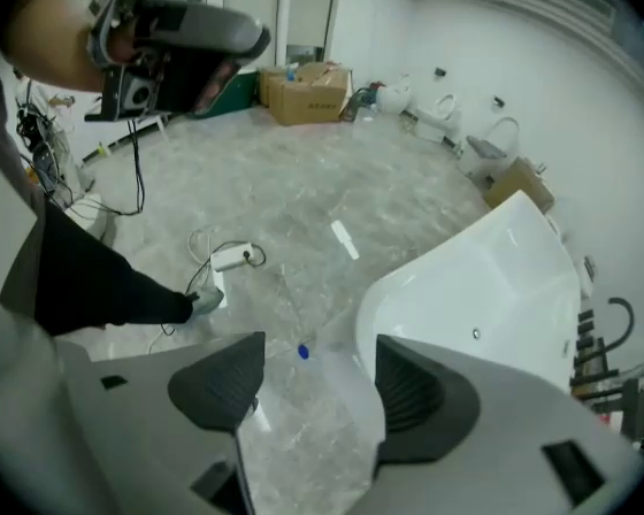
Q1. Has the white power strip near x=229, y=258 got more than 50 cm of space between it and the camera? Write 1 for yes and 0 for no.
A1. 1

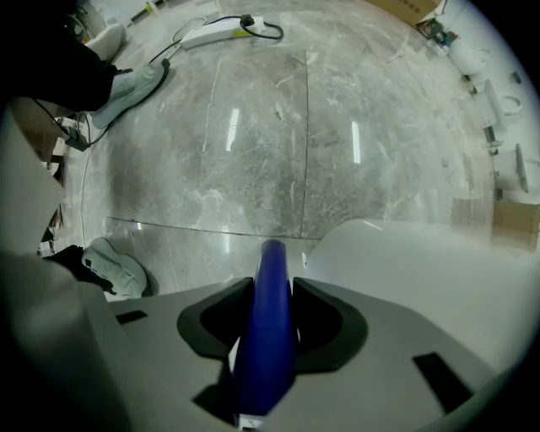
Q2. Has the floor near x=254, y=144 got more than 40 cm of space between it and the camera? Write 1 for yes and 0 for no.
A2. 0

